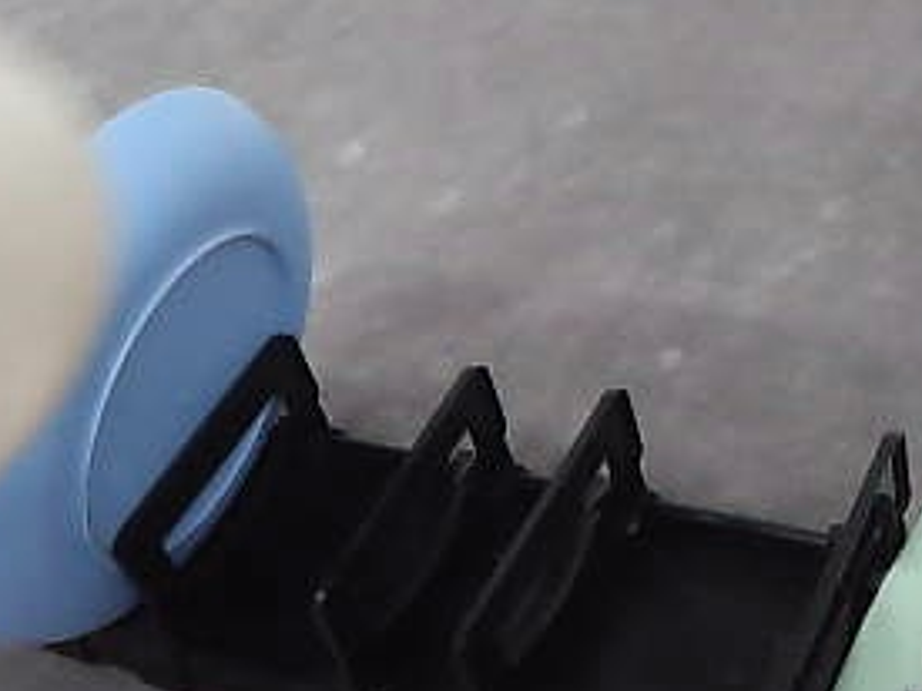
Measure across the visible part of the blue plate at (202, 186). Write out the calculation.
True size ≈ 18.5 cm
Edges: (31, 638), (247, 110)
Size in the image = sqrt((247 - 31)^2 + (638 - 110)^2) = 570 px
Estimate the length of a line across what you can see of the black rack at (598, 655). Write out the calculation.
True size ≈ 22.4 cm
Edges: (188, 440), (836, 668)
Size in the image = sqrt((836 - 188)^2 + (668 - 440)^2) = 687 px
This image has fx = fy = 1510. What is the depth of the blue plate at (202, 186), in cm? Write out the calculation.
Depth = focal length * true size / size in the image = 1510 * 18.5 / 570 = 49.0 cm
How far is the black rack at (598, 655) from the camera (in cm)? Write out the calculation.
Depth = focal length * true size / size in the image = 1510 * 22.4 / 687 = 49.2 cm
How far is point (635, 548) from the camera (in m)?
0.510
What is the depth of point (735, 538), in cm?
49.7
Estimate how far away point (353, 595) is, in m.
0.467
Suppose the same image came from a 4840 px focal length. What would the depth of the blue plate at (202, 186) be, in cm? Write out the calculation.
Depth = focal length * true size / size in the image = 4840 * 18.5 / 570 = 157.1 cm
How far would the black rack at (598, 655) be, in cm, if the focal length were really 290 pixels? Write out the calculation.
Depth = focal length * true size / size in the image = 290 * 22.4 / 687 = 9.5 cm
